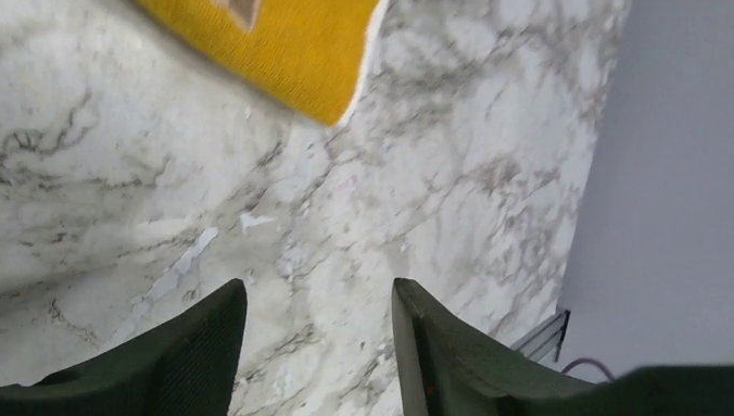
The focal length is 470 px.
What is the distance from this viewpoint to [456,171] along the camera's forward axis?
1.117ft

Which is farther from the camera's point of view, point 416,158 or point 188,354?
point 416,158

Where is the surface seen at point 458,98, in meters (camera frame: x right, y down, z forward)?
(0.060, -0.072, 0.320)

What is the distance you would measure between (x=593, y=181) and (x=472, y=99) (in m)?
0.463

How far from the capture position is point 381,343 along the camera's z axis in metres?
0.308

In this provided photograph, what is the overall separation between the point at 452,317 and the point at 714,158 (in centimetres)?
68.4

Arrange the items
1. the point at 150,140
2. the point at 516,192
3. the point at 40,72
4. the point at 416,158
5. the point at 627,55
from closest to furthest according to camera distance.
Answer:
1. the point at 40,72
2. the point at 150,140
3. the point at 416,158
4. the point at 516,192
5. the point at 627,55

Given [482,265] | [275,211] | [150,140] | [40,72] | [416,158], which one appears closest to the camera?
[40,72]

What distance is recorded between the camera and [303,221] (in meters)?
0.220

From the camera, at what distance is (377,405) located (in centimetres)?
32.2

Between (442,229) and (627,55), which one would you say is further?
(627,55)

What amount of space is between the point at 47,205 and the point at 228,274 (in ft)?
0.247

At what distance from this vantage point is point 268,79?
0.546 feet

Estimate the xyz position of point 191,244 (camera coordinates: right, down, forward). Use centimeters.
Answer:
(-6.6, 1.4, 17.2)

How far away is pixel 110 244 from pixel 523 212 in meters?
0.419

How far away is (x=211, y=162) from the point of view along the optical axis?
6.78 inches

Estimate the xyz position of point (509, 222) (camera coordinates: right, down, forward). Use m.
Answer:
(0.136, 0.014, 0.458)

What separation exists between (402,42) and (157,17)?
145 mm

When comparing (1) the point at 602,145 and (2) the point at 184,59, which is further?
(1) the point at 602,145

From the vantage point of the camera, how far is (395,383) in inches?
13.31

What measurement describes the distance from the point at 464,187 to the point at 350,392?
0.169 metres

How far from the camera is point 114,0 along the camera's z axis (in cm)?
13.4

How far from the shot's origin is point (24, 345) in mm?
132
